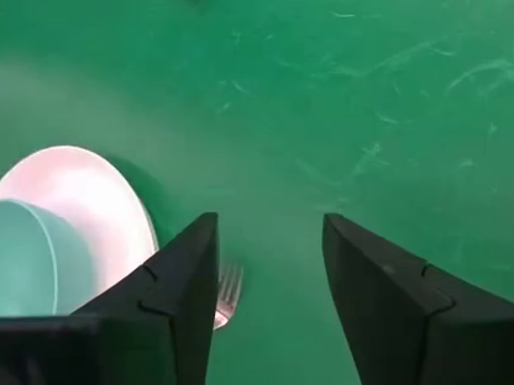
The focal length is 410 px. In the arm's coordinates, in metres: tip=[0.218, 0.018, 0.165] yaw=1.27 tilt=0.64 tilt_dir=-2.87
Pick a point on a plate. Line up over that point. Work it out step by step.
Plate: pixel (64, 180)
Going straight down, the gripper lands at: (360, 230)
Offset right in the image ≈ -0.278 m
Offset up in the image ≈ 0.047 m
Image right, in the arm's axes = (cos(yaw), sin(yaw)) = (cos(1.27), sin(1.27)) = (0.296, 0.955)
Image up, in the arm's axes = (-sin(yaw), cos(yaw)) = (-0.955, 0.296)
Move = offset right × image right + offset up × image up = -0.278 × (0.296, 0.955) + 0.047 × (-0.955, 0.296) = (-0.127, -0.252) m
Target = tip + move = (0.218, 0.018) + (-0.127, -0.252) = (0.091, -0.234) m
Distance to move = √((-0.127)² + (-0.252)²) = 0.282 m
Lined up before moving (within 0.02 m)? 0.282 ≥ 0.02, so no
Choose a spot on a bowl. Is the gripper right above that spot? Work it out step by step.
Bowl: pixel (17, 272)
Going straight down, the gripper lands at: (360, 230)
Offset right in the image ≈ -0.303 m
Offset up in the image ≈ -0.040 m
Image right, in the arm's axes = (cos(yaw), sin(yaw)) = (cos(1.27), sin(1.27)) = (0.296, 0.955)
Image up, in the arm's axes = (-sin(yaw), cos(yaw)) = (-0.955, 0.296)
Move = offset right × image right + offset up × image up = -0.303 × (0.296, 0.955) + (-0.040) × (-0.955, 0.296) = (-0.051, -0.301) m
Target = tip + move = (0.218, 0.018) + (-0.051, -0.301) = (0.167, -0.283) m
Distance to move = √((-0.051)² + (-0.301)²) = 0.305 m
Lined up (within 0.02 m)? 0.305 ≥ 0.02, so no
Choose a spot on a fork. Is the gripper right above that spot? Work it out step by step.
Fork: pixel (229, 284)
Going straight down, the gripper lands at: (360, 230)
Offset right in the image ≈ -0.103 m
Offset up in the image ≈ -0.042 m
Image right, in the arm's axes = (cos(yaw), sin(yaw)) = (cos(1.27), sin(1.27)) = (0.296, 0.955)
Image up, in the arm's axes = (-sin(yaw), cos(yaw)) = (-0.955, 0.296)
Move = offset right × image right + offset up × image up = -0.103 × (0.296, 0.955) + (-0.042) × (-0.955, 0.296) = (0.010, -0.111) m
Target = tip + move = (0.218, 0.018) + (0.010, -0.111) = (0.228, -0.093) m
Distance to move = √(0.010² + (-0.111)²) = 0.111 m
Lined up (within 0.02 m)? 0.111 ≥ 0.02, so no
